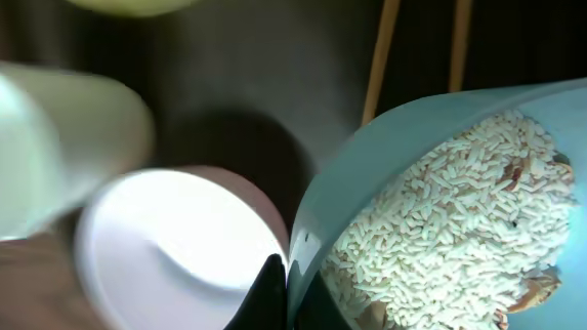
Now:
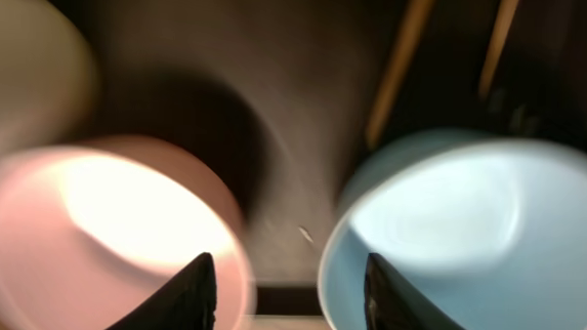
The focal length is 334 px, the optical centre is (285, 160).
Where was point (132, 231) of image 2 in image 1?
[194, 250]
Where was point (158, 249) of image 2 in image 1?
[213, 266]
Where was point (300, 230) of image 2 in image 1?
hidden
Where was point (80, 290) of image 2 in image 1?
[154, 297]
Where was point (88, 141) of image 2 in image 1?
hidden
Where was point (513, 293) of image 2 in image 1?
hidden
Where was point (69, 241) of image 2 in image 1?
[148, 257]
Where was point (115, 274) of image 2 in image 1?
[180, 287]
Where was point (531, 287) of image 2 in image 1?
hidden
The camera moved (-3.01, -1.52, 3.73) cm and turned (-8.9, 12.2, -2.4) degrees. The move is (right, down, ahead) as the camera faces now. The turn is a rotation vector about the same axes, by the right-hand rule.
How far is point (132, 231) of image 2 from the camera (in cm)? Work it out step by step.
In image 1: (194, 250)
Lens distortion: small
With the camera's turn undone = (194, 250) rotated by (8.9, -12.2, 2.4) degrees = (113, 196)
Disparity in y = 196 - 231 = -35 px
Pixels from centre = 196 - 160 = 36 px
Depth = (focal length * move down - pixels from centre * move ahead) / disparity = (334 * (-1.52) - 36 * 3.73) / (-35) = (-507.68 - 134.28) / (-35) = -641.96 / (-35) = 18.3 cm
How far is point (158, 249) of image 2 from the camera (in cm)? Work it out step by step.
In image 1: (213, 266)
Lens distortion: small
With the camera's turn undone = (213, 266) rotated by (8.9, -12.2, 2.4) degrees = (134, 212)
Disparity in y = 212 - 249 = -37 px
Pixels from centre = 212 - 160 = 52 px
Depth = (focal length * move down - pixels from centre * move ahead) / disparity = (334 * (-1.52) - 52 * 3.73) / (-37) = (-507.68 - 193.96) / (-37) = -701.64 / (-37) = 19.0 cm
